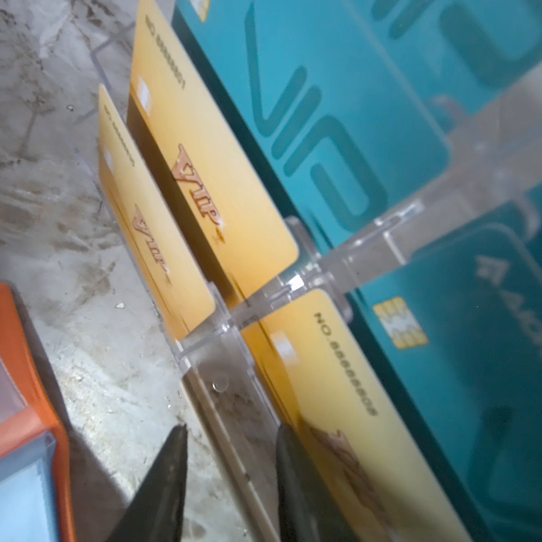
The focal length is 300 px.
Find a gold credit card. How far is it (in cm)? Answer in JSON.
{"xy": [158, 245], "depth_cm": 11.5}
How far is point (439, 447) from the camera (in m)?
0.07
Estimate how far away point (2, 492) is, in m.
0.13
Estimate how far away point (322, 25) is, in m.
0.06
